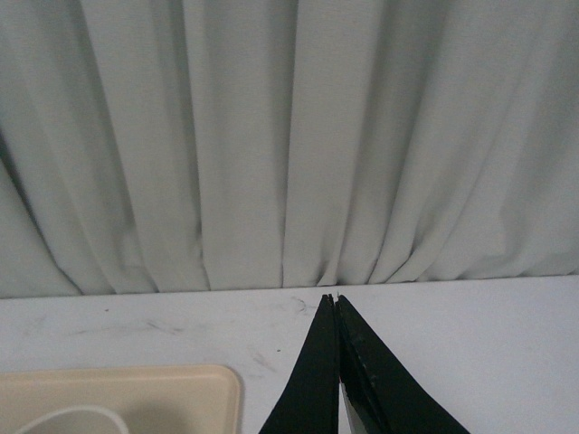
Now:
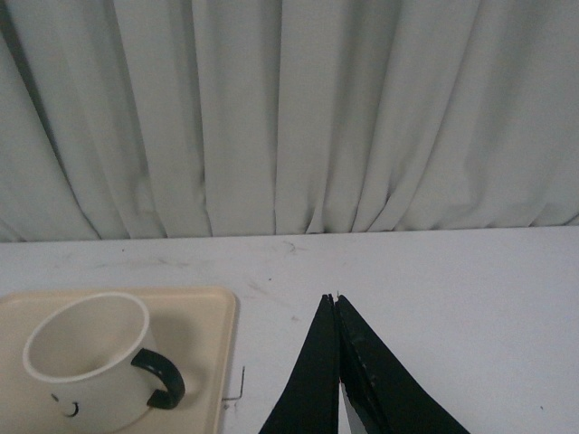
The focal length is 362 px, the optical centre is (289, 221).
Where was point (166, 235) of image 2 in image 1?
[157, 290]
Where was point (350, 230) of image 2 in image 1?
[367, 281]
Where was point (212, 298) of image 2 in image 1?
[211, 378]
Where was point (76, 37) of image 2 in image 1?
[43, 75]
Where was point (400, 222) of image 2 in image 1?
[424, 273]
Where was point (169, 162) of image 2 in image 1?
[160, 214]
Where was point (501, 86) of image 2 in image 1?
[550, 126]
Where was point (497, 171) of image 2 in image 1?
[538, 219]
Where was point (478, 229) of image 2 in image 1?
[510, 278]
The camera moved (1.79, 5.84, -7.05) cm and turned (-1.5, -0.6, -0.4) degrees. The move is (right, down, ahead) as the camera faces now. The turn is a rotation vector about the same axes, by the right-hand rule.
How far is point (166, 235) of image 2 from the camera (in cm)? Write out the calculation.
Match in image 1: (157, 290)
Lens distortion: small
Corrected for the turn = (157, 290) rotated by (1.5, 0.6, 0.4) degrees = (161, 279)
Shift in y = 279 - 235 = 44 px
Pixels from centre = 279 - 221 = 58 px
Depth = (focal length · move down - pixels from centre · move ahead) / shift = (362 · 5.84 - 58 · (-7.05)) / 44 = (2114.08 - (-408.9)) / 44 = 2522.98 / 44 = 57.3 cm
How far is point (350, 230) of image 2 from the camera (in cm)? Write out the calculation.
Match in image 1: (367, 281)
Lens distortion: small
Corrected for the turn = (367, 281) rotated by (1.5, 0.6, 0.4) degrees = (370, 272)
Shift in y = 272 - 230 = 42 px
Pixels from centre = 272 - 221 = 51 px
Depth = (focal length · move down - pixels from centre · move ahead) / shift = (362 · 5.84 - 51 · (-7.05)) / 42 = (2114.08 - (-359.55)) / 42 = 2473.63 / 42 = 58.9 cm
